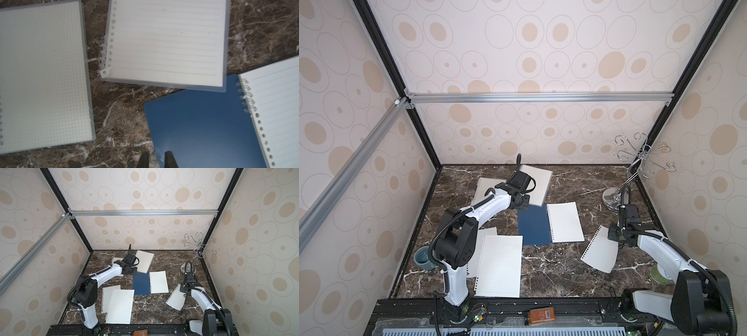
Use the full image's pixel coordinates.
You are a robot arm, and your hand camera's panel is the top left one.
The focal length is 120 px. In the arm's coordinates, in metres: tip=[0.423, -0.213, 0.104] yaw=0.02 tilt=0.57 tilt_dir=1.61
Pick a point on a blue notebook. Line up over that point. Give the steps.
Blue notebook: at (198, 132)
Going straight down, the gripper lands at: (157, 132)
Error right in the image ≈ 0.063 m
Error up in the image ≈ 0.000 m
Image right, in the arm's axes = (cos(yaw), sin(yaw)) = (cos(0.02), sin(0.02)) = (1.000, 0.020)
Image up, in the arm's axes = (-sin(yaw), cos(yaw)) = (-0.020, 1.000)
Move = error right × image right + error up × image up = 0.063 × (1.000, 0.020) + 0.000 × (-0.020, 1.000) = (0.063, 0.001) m
Target = tip + move = (0.423, -0.213) + (0.063, 0.001) = (0.486, -0.212) m
Length of the move = √(0.063² + 0.001²) = 0.063 m
Already lined up (within 0.02 m)? 0.063 ≥ 0.02, so no
